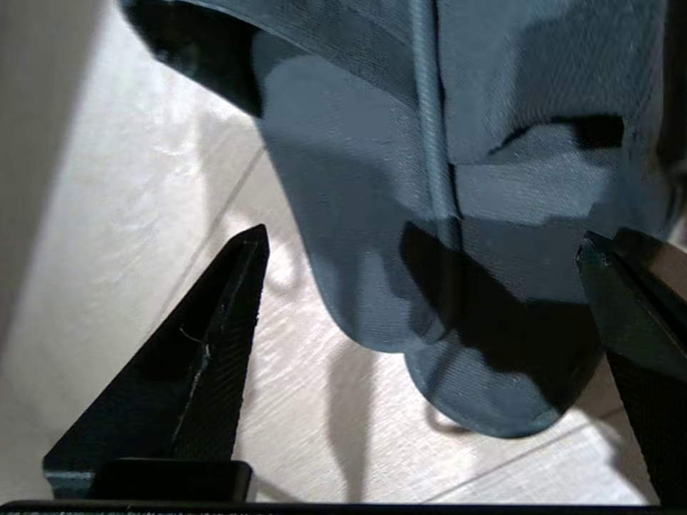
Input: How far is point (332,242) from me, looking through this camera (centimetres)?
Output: Roughly 20.0 cm.
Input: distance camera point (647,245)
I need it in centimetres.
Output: Roughly 14.5 cm.
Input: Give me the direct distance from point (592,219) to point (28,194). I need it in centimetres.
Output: Roughly 37.4 cm.
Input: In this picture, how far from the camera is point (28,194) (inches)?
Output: Roughly 14.0 in.
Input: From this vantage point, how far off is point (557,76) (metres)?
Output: Roughly 0.125 m.
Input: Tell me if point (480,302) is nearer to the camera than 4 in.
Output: Nope.
